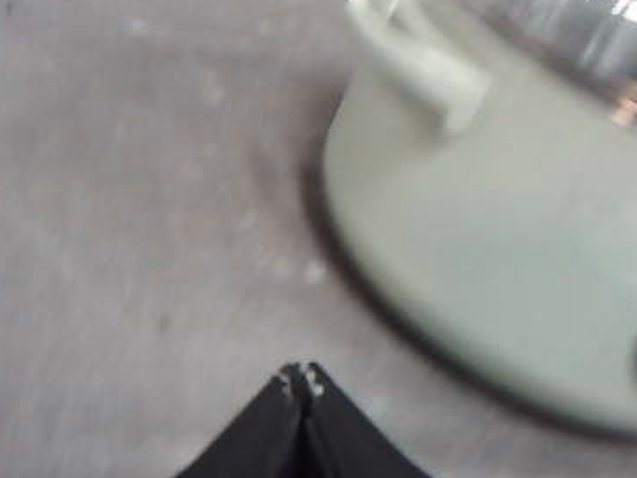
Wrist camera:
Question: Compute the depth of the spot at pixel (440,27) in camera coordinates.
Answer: roughly 30.9 cm

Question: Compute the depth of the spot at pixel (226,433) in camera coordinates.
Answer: roughly 10.4 cm

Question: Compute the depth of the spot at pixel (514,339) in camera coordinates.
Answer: roughly 31.2 cm

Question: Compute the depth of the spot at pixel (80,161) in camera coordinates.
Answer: roughly 38.5 cm

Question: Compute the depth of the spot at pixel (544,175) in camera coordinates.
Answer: roughly 28.4 cm

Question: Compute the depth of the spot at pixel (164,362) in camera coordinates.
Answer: roughly 30.3 cm

